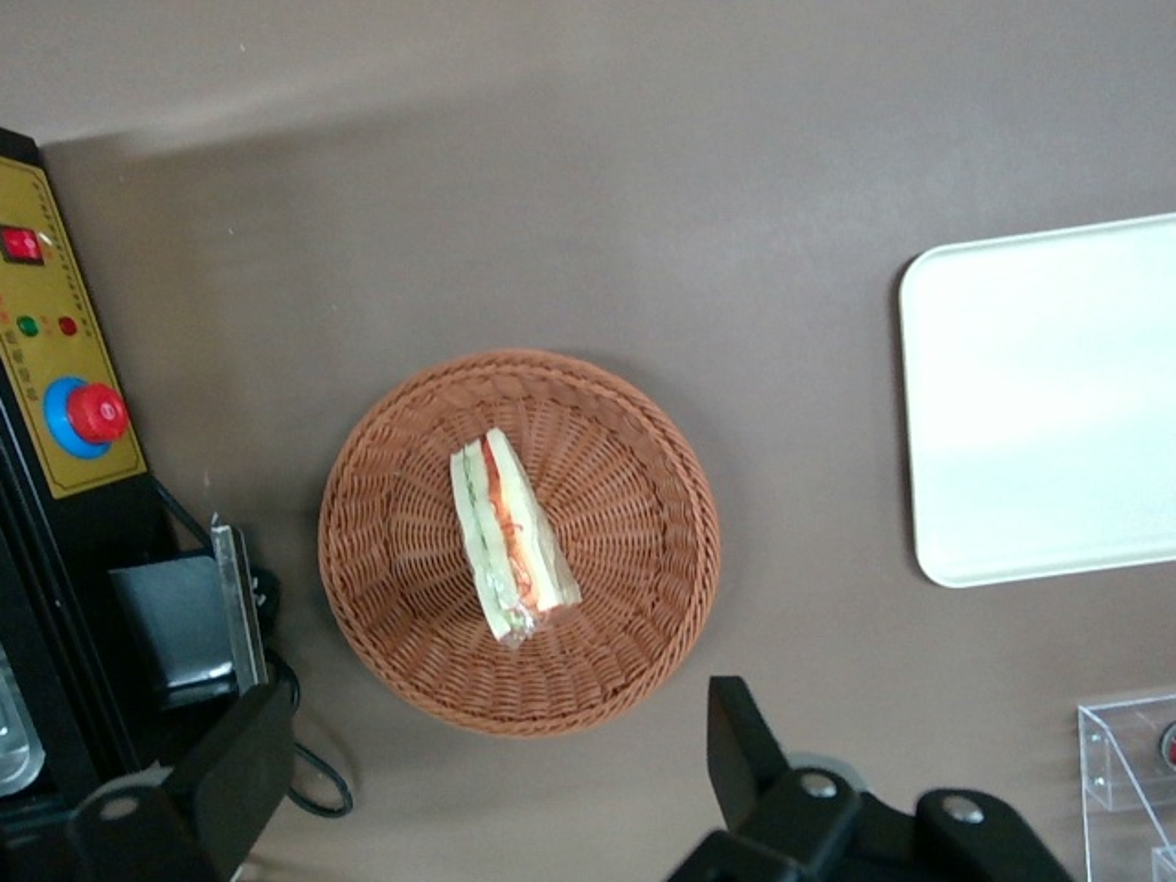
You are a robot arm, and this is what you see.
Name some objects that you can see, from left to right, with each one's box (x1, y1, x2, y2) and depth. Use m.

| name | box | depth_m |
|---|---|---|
| black yellow control box | [0, 156, 145, 498] | 0.482 |
| brown wicker basket | [320, 351, 718, 737] | 0.558 |
| wrapped sandwich | [450, 428, 581, 647] | 0.466 |
| white rectangular tray | [900, 215, 1176, 588] | 0.541 |
| clear acrylic box | [1079, 689, 1176, 882] | 0.600 |

